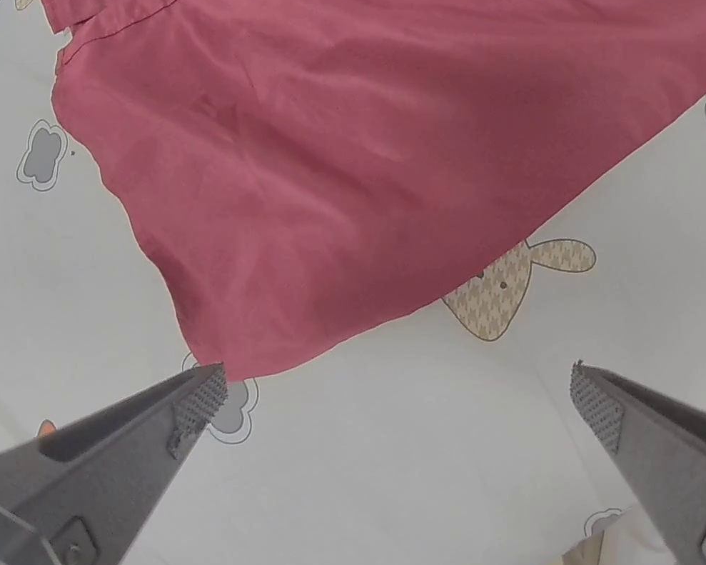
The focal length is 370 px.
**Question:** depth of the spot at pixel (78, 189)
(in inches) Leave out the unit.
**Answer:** 7.4

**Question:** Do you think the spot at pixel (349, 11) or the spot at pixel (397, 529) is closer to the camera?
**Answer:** spot at pixel (349, 11)

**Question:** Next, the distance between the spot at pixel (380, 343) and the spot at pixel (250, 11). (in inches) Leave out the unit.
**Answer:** 7.3

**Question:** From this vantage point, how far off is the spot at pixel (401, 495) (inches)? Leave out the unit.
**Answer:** 7.1

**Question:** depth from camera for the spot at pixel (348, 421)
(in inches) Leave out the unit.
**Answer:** 7.0

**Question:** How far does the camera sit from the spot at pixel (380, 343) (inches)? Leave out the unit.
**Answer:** 6.8

